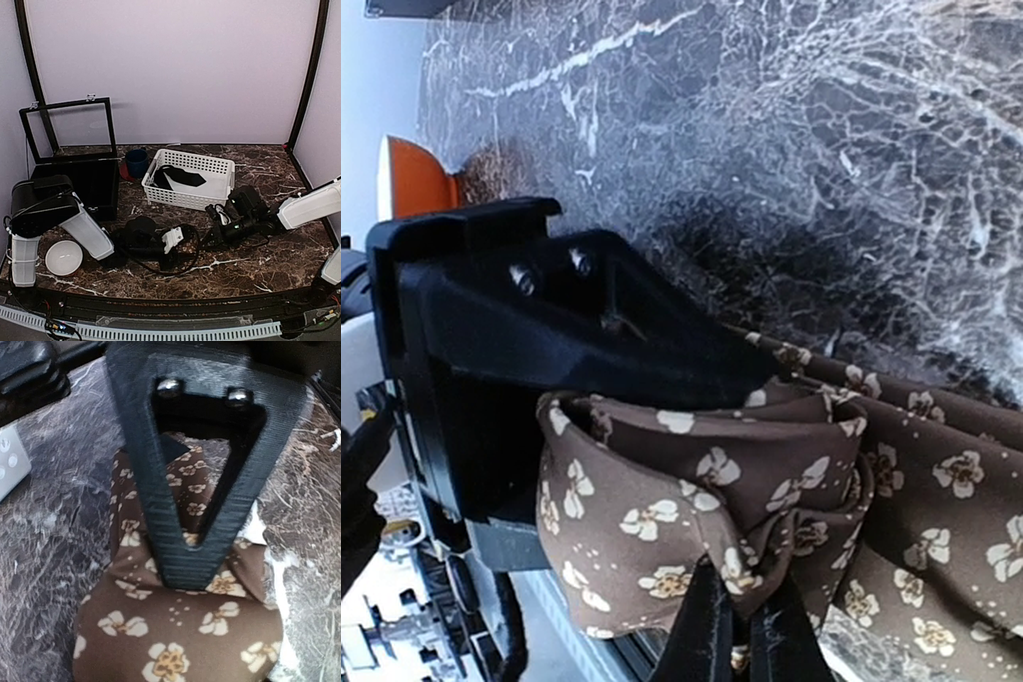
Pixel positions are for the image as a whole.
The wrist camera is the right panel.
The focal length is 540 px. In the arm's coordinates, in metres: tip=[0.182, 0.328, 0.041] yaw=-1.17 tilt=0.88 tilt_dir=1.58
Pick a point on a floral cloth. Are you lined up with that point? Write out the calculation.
Floral cloth: pixel (674, 507)
Where the gripper would land, going straight down: (848, 517)
Gap right in the image: about -0.001 m
Gap up in the image: about 0.020 m
Image right, in the arm's axes = (cos(yaw), sin(yaw)) = (cos(-1.17), sin(-1.17)) = (0.390, -0.921)
Image up, in the arm's axes = (-sin(yaw), cos(yaw)) = (0.921, 0.390)
Move = gap right * image right + gap up * image up = -0.001 * (0.390, -0.921) + 0.020 * (0.921, 0.390) = (0.018, 0.009) m
Target = tip + move = (0.182, 0.328) + (0.018, 0.009) = (0.200, 0.337) m
Length of the move = sqrt(0.018^2 + 0.009^2) = 0.02012 m
Lined up (within 0.02 m)? 0.02012 >= 0.02, so no
